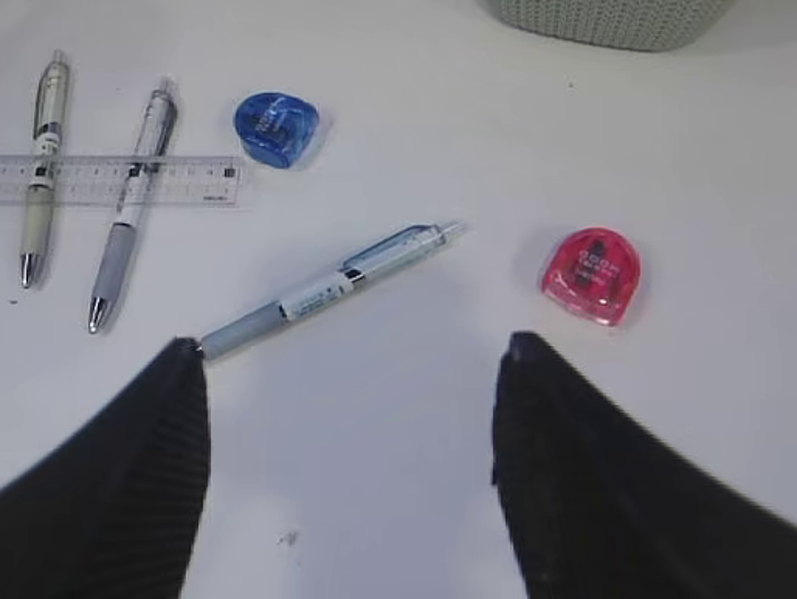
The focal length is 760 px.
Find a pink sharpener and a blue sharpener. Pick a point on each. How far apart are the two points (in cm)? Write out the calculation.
Pink sharpener: pixel (594, 275), depth ≈ 33.3 cm
Blue sharpener: pixel (275, 129), depth ≈ 38.8 cm
Offset in the image plane ≈ 16.1 cm
Depth offset = 38.8 − 33.3 = 5.5 cm
Distance = √(offset in the image plane² + depth offset²) = √(16.1² + 5.5²) = 17.0 cm
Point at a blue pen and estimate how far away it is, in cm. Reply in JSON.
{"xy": [327, 294], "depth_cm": 35.0}
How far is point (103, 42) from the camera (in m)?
0.453
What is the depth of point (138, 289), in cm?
37.0
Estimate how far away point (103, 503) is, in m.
0.074
